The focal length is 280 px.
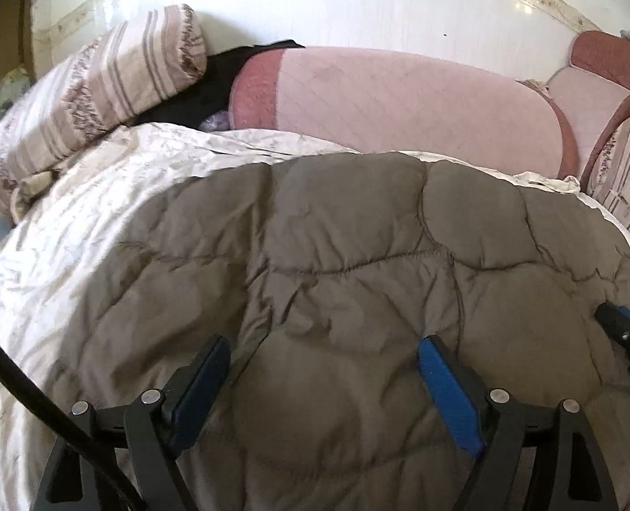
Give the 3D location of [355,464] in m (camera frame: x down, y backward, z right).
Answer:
(0.070, -0.073, 0.013)

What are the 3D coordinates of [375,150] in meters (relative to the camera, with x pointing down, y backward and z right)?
(-0.186, -0.456, 0.104)

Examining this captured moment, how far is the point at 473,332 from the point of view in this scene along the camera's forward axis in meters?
0.10

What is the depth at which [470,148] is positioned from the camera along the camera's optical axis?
440 mm

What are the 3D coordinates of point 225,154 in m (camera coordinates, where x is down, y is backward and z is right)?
(-0.173, -0.436, -0.154)

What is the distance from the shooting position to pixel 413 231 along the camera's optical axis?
14.0 cm

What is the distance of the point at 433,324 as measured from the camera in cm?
10.6

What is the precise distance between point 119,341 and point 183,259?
0.06 m

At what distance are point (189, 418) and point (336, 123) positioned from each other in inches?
18.58

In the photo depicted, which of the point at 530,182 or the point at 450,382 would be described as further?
the point at 530,182

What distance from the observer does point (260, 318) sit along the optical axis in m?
0.12

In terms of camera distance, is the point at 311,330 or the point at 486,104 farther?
the point at 486,104

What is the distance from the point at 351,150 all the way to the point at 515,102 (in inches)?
15.65

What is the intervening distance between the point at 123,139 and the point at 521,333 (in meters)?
0.66

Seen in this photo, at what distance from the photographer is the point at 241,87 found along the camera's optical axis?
1.514 feet

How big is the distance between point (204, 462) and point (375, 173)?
17.3 centimetres

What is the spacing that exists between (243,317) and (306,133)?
0.41 meters

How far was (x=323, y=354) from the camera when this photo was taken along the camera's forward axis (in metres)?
0.10

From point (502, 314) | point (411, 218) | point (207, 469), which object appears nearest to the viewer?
point (207, 469)

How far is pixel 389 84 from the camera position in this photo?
416 mm

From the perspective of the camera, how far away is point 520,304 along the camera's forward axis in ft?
0.36

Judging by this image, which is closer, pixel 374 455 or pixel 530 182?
pixel 374 455

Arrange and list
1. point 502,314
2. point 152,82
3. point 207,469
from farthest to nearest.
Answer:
1. point 152,82
2. point 502,314
3. point 207,469
